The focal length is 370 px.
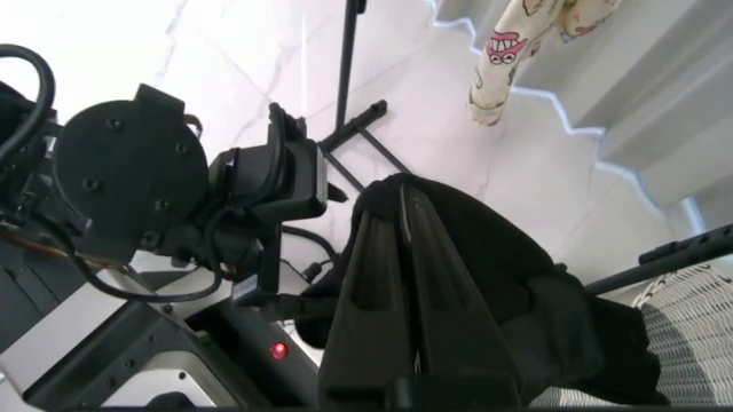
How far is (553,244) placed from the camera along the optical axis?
41.93 inches

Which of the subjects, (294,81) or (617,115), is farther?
(294,81)

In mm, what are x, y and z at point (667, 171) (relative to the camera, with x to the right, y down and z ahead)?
(778, -91, 937)

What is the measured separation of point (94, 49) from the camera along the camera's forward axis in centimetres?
111.9

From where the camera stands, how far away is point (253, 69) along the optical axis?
1.195 metres

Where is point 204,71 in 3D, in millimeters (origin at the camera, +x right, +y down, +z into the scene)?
(-508, -428, 1162)

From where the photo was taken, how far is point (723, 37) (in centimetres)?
72.2

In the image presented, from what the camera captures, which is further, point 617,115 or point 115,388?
point 617,115

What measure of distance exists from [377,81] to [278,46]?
1.171 ft

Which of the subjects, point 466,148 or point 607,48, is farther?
point 466,148

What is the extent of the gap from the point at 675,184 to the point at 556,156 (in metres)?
0.314

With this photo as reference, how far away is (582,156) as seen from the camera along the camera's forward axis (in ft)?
3.763

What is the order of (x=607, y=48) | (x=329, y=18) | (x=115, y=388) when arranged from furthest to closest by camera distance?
(x=329, y=18) → (x=607, y=48) → (x=115, y=388)

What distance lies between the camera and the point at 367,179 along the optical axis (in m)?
1.096

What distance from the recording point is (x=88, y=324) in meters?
0.391

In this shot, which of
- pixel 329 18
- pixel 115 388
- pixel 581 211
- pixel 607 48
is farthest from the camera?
pixel 329 18

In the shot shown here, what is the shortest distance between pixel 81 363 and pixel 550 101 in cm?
132.0

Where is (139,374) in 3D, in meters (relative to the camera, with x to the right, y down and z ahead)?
(-0.243, 0.181, 0.391)

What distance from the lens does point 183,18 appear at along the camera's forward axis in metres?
1.242

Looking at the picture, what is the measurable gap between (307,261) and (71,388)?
2.000 ft

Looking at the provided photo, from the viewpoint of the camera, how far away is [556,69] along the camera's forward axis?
1037mm

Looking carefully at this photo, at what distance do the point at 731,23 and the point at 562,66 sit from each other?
0.350 m

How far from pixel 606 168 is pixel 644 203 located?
0.485ft
